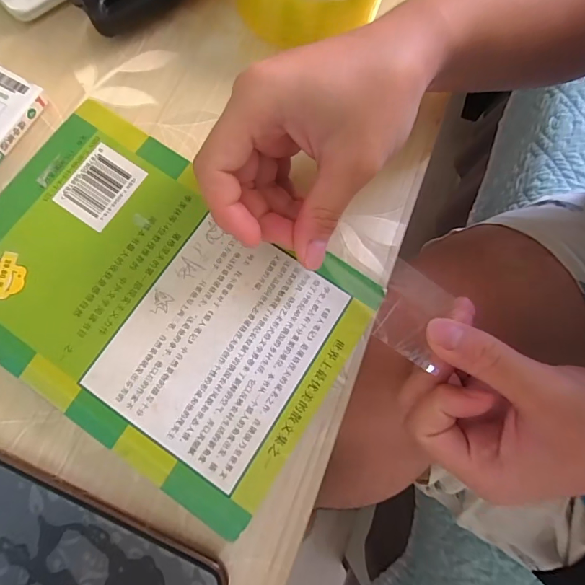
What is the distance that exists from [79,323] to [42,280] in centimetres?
3.2

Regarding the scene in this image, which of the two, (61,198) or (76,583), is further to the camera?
(61,198)

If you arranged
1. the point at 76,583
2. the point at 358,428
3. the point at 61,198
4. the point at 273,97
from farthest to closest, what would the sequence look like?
the point at 358,428 > the point at 61,198 > the point at 76,583 > the point at 273,97

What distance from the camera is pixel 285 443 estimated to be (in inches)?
8.31

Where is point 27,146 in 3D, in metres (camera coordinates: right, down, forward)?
(-0.169, -0.093, 0.240)

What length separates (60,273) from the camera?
213 mm

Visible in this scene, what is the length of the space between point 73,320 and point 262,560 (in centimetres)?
15.3

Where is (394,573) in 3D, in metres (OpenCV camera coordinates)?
(0.118, 0.328, 0.539)

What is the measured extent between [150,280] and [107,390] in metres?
0.058

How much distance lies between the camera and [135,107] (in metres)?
0.250

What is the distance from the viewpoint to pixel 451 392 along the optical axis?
219 millimetres

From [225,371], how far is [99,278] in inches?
3.32

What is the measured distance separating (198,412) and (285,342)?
5.5 cm

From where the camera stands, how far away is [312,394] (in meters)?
0.216

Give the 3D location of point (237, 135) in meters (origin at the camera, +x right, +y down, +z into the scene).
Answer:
(-0.024, -0.068, 0.168)

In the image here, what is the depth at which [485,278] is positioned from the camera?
0.306 metres

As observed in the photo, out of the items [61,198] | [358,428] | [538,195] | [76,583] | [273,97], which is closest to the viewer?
[273,97]

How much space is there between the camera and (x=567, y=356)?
27.6cm

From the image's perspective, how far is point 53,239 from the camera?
0.215 meters

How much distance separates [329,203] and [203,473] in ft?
0.468

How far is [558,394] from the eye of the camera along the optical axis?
0.193 m

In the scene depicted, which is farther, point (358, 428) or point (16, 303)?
point (358, 428)

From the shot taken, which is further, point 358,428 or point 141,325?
point 358,428
